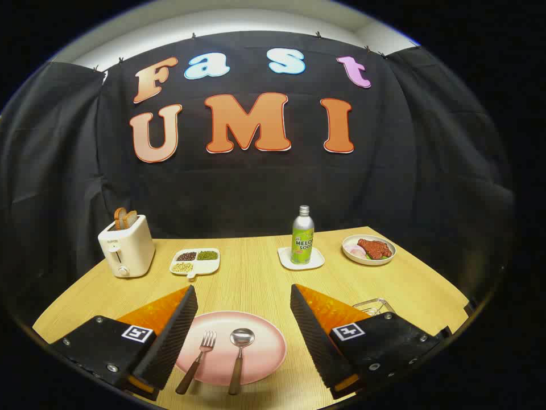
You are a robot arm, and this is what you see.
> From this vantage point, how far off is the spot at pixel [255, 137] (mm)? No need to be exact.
Somewhere near 703 mm.
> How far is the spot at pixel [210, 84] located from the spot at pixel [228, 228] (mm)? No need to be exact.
It's about 749 mm.
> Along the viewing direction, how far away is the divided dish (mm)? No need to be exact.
Estimated at 502 mm.
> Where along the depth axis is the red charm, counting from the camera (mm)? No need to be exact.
I don't see the red charm anywhere in the frame.
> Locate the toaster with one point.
[125, 248]
